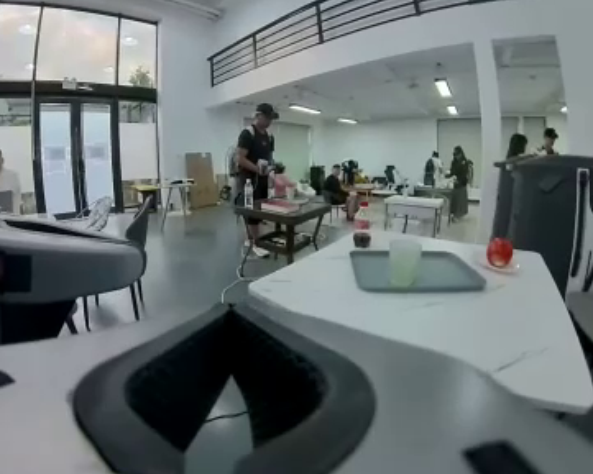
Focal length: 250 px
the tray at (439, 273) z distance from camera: 69 cm
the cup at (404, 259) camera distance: 61 cm
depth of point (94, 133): 359 cm
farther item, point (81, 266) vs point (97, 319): point (97, 319)
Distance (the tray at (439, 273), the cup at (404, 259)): 16 cm
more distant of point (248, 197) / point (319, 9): point (319, 9)
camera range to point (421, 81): 393 cm
